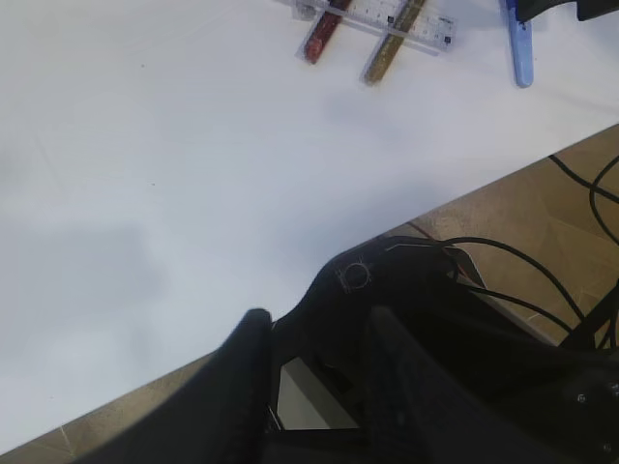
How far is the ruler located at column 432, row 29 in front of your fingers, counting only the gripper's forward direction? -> It's 0.319 meters.
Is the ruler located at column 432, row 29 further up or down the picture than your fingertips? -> In the picture, the ruler located at column 432, row 29 appears further up.
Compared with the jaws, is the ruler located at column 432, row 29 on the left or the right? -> My answer: right.
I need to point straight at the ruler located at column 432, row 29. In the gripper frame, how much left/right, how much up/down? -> It's 0.095 meters to the right and 0.075 meters up in the gripper's frame.
